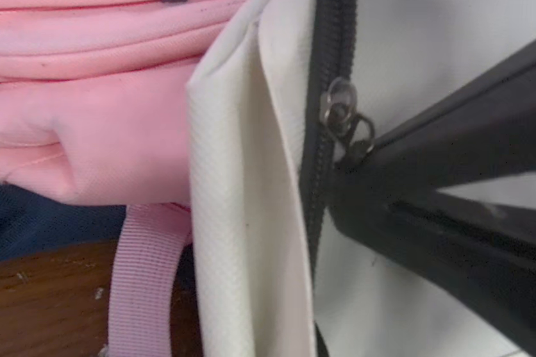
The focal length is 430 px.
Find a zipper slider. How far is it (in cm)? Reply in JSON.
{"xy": [340, 100], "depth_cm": 9.7}
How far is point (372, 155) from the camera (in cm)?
10.1
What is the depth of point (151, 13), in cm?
14.6
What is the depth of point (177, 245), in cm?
17.4
